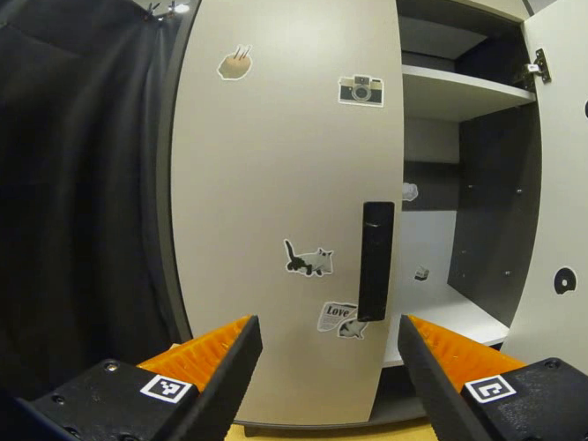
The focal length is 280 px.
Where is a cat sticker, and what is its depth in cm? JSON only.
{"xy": [309, 264], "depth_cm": 29.2}
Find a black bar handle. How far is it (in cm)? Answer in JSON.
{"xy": [376, 208], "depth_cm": 25.8}
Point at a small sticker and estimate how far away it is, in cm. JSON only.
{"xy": [235, 65], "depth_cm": 26.1}
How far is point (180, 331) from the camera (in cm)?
28.2
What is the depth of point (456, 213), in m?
0.615
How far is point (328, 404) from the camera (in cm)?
31.9
